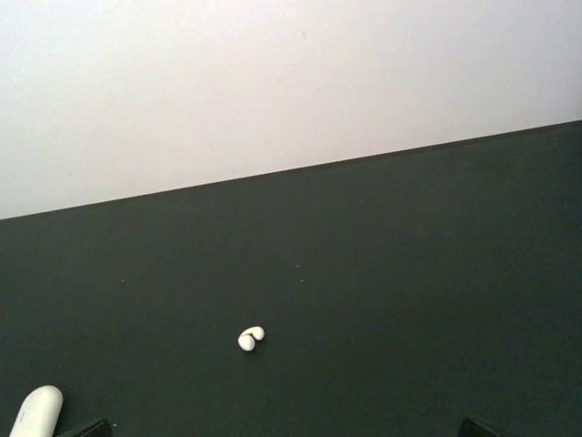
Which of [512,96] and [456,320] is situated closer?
[456,320]

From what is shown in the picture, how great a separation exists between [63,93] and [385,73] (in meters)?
0.460

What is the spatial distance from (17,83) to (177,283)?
1.254 feet

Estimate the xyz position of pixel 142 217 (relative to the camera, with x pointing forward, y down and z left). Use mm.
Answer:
(620, -2, 238)

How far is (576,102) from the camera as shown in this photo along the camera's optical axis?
0.554 metres

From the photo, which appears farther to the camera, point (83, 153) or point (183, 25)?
point (83, 153)

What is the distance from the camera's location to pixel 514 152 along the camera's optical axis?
54.6 cm

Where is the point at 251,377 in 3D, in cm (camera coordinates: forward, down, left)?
(37.4, 15.2, 3.8)

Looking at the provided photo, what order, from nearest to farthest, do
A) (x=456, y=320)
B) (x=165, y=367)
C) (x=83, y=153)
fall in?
1. (x=456, y=320)
2. (x=165, y=367)
3. (x=83, y=153)

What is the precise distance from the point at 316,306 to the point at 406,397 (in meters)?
0.126

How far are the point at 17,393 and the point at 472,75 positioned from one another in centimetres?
67.2

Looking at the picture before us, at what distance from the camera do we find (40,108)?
577 millimetres

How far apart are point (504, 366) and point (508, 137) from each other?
36.4 cm

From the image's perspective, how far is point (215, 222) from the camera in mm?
568

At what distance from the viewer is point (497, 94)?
1.792 ft

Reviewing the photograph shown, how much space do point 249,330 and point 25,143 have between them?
502mm

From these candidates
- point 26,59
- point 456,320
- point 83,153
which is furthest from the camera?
point 83,153

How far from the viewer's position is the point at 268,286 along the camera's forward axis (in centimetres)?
45.5

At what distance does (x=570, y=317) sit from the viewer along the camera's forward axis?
14.09 inches

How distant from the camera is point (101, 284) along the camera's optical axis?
51.7 cm

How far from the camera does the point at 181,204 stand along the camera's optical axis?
2.041 feet

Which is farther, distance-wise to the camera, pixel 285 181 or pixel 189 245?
pixel 285 181

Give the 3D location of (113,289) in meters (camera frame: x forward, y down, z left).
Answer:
(0.507, 0.093, 0.234)
